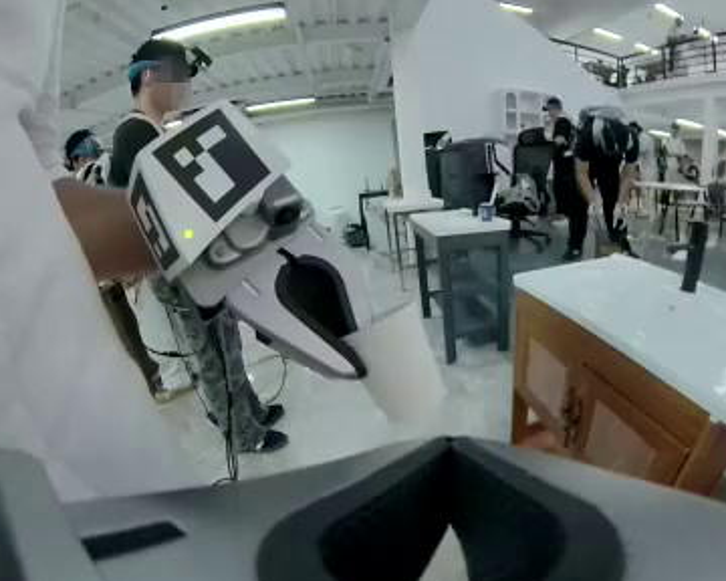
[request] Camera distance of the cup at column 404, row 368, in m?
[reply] 0.21
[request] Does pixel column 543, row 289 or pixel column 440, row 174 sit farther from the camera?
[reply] pixel column 440, row 174
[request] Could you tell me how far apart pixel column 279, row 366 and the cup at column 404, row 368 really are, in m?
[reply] 1.90
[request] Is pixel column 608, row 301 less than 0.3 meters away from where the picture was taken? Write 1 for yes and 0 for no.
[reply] 0
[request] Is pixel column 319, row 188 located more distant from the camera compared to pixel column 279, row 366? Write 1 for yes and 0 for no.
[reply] 1
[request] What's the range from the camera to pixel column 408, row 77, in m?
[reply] 2.74
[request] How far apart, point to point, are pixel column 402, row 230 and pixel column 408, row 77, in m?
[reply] 1.61
